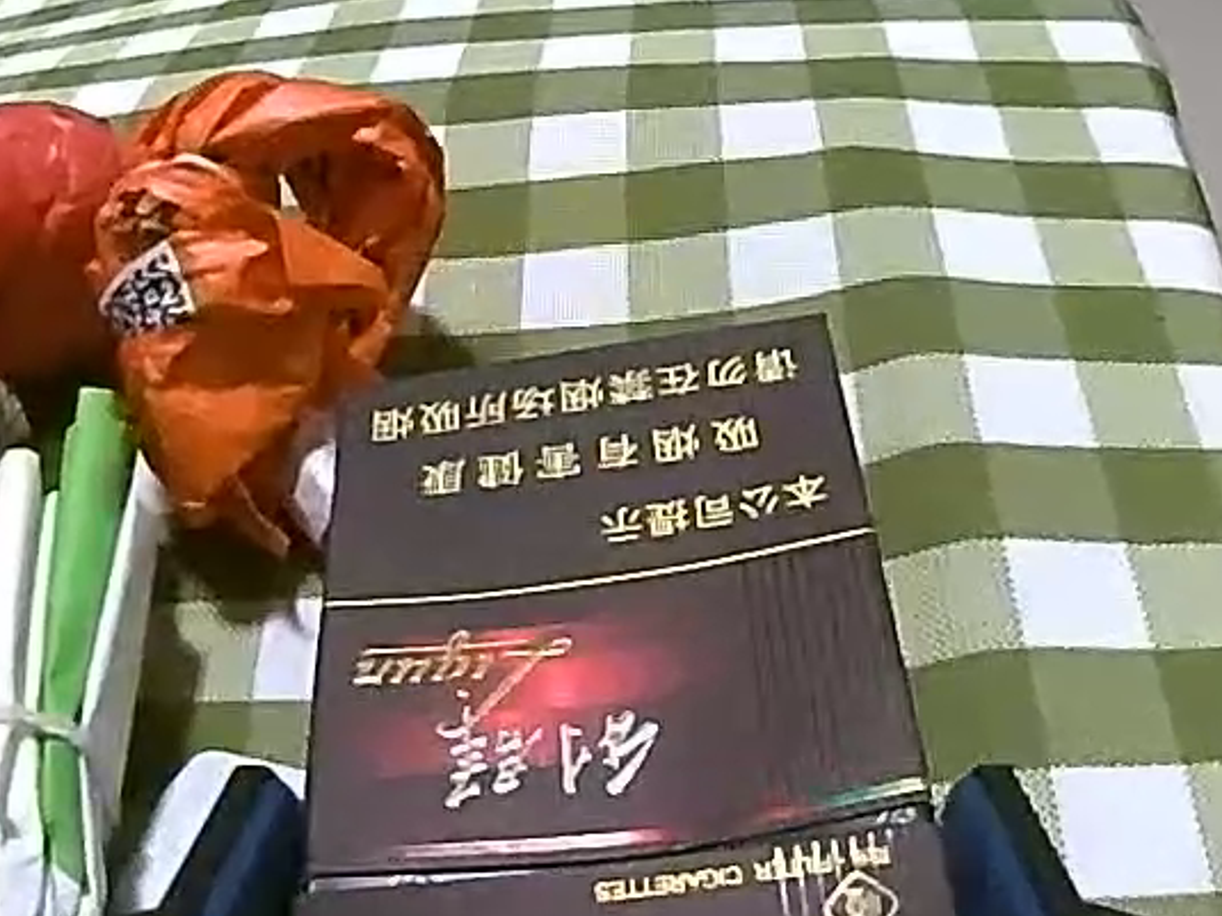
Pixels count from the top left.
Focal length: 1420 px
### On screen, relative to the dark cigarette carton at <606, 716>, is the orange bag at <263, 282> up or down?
Up

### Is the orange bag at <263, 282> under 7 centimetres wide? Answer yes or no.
Yes

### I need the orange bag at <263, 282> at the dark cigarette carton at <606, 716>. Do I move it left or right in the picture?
Right

